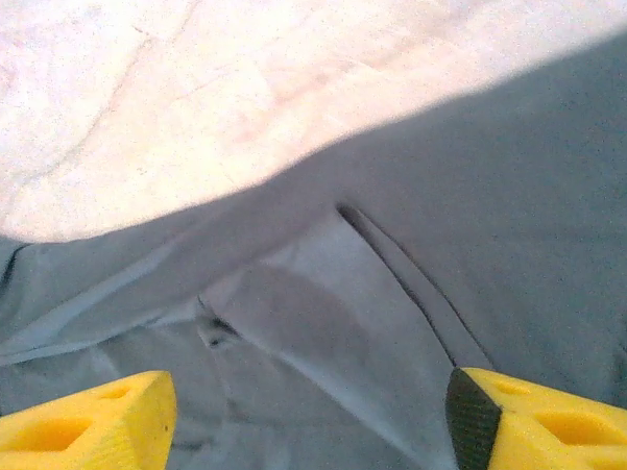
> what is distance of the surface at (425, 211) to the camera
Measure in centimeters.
Roughly 21.8 cm.
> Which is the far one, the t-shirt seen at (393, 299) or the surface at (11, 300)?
My answer is the surface at (11, 300).
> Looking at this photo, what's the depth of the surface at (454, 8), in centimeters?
The camera is 21.0 cm from the surface at (454, 8).
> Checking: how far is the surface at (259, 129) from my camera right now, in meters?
It's roughly 0.267 m from the lens.
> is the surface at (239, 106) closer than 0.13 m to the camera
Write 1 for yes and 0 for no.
0
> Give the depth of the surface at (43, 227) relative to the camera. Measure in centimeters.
Maybe 39.0 cm.
